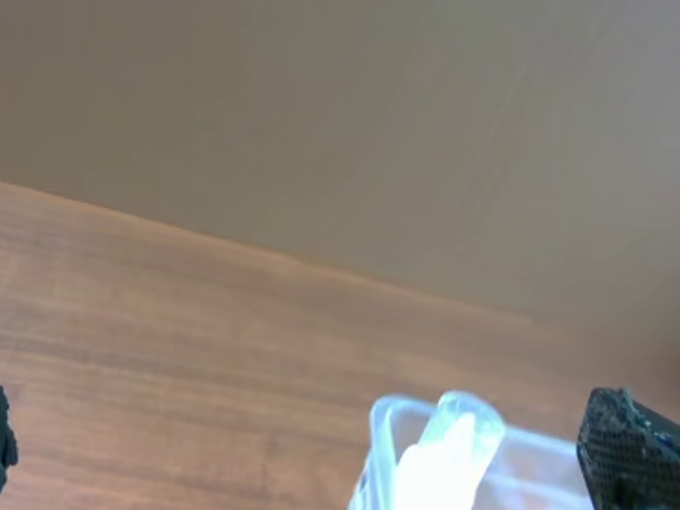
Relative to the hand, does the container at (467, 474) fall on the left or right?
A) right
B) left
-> A) right
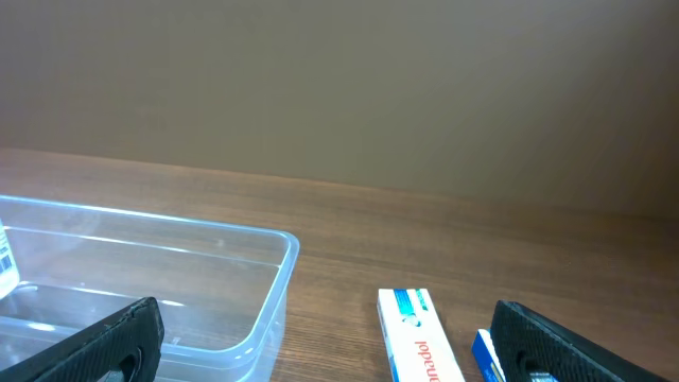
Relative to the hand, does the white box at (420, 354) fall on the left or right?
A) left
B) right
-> B) right
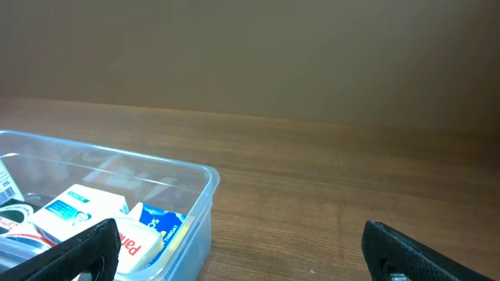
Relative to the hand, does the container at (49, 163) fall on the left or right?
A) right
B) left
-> B) left
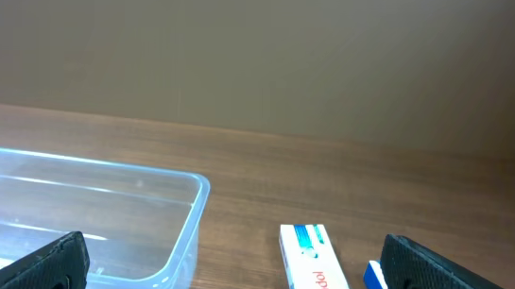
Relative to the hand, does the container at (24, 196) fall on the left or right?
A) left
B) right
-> A) left
